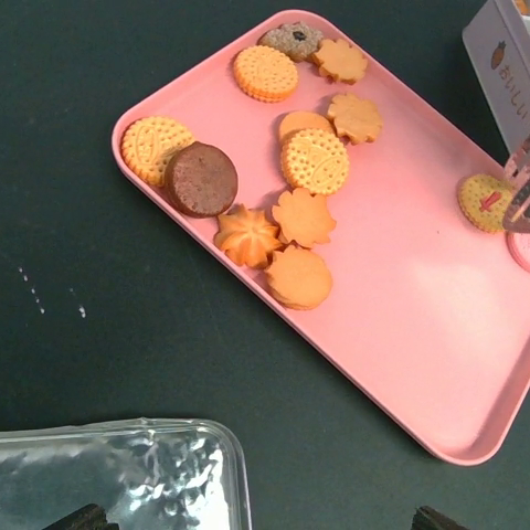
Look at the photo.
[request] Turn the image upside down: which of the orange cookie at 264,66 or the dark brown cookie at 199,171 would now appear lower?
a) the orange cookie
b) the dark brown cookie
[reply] a
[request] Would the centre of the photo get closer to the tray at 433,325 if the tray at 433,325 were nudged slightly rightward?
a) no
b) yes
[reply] a
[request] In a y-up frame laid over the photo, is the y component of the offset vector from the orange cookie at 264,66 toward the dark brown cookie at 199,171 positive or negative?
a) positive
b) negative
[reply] b
